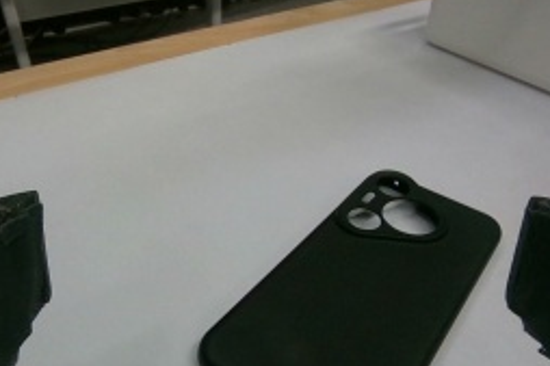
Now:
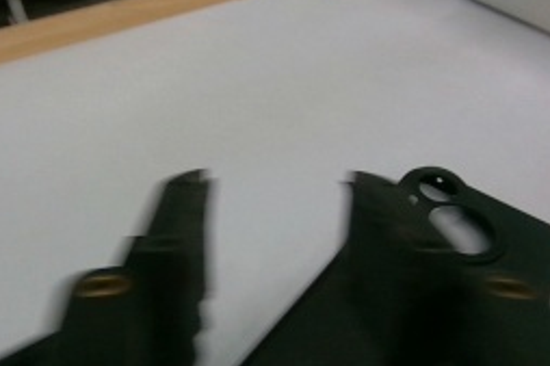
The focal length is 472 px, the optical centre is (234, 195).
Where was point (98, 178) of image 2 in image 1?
[106, 182]
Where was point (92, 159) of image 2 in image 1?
[100, 167]
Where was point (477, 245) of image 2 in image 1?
[424, 229]
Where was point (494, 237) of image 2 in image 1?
[438, 222]
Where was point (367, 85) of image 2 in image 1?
[338, 111]
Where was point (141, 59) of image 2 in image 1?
[144, 90]
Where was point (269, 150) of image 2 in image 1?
[252, 160]
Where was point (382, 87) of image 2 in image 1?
[351, 112]
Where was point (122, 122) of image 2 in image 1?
[127, 139]
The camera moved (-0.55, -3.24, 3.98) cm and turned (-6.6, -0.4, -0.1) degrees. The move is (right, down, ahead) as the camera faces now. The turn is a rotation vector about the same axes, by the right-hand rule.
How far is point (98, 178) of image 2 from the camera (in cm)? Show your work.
In image 1: (106, 182)
Lens distortion: small
With the camera's turn undone = (106, 182) rotated by (6.6, 0.4, 0.1) degrees = (108, 127)
Parallax in y = 127 - 178 = -51 px
Pixels from centre = 127 - 195 = -68 px
Depth = (focal length * move down - pixels from centre * move ahead) / parallax = (472 * (-3.24) - (-68) * 3.98) / (-51) = (-1529.28 - (-270.64)) / (-51) = -1258.64 / (-51) = 24.7 cm
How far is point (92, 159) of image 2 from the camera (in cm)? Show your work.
In image 1: (100, 167)
Lens distortion: small
With the camera's turn undone = (100, 167) rotated by (6.6, 0.4, 0.1) degrees = (102, 112)
Parallax in y = 112 - 159 = -47 px
Pixels from centre = 112 - 195 = -83 px
Depth = (focal length * move down - pixels from centre * move ahead) / parallax = (472 * (-3.24) - (-83) * 3.98) / (-47) = (-1529.28 - (-330.34)) / (-47) = -1198.94 / (-47) = 25.5 cm
